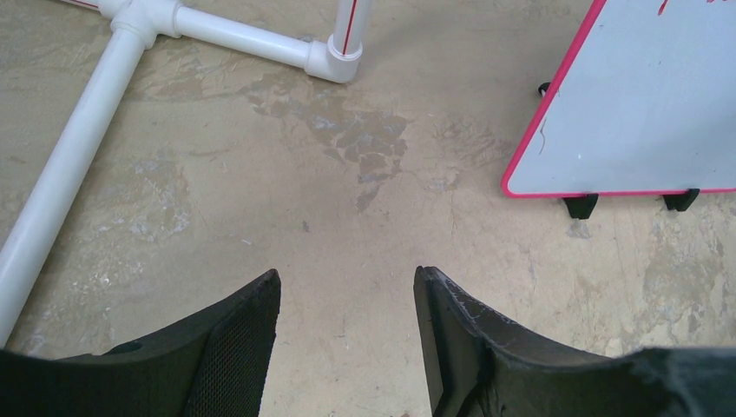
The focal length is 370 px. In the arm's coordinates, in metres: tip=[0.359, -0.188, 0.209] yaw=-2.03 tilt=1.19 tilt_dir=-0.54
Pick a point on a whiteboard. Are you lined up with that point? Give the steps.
Whiteboard: at (632, 129)
Where the gripper would land if lowered straight down: (315, 310)
Offset right in the picture ≈ 0.271 m
Offset up in the picture ≈ 0.158 m
Picture right, in the arm's axes = (cos(yaw), sin(yaw)) = (cos(-2.03), sin(-2.03)) = (-0.443, -0.896)
Picture up, in the arm's axes = (-sin(yaw), cos(yaw)) = (0.896, -0.443)
Move = offset right × picture right + offset up × picture up = 0.271 × (-0.443, -0.896) + 0.158 × (0.896, -0.443) = (0.022, -0.313) m
Goal = tip + move = (0.359, -0.188) + (0.022, -0.313) = (0.381, -0.501) m
Length of the move = √(0.022² + (-0.313)²) = 0.314 m
Lined up (within 0.02 m)? 0.314 ≥ 0.02, so no
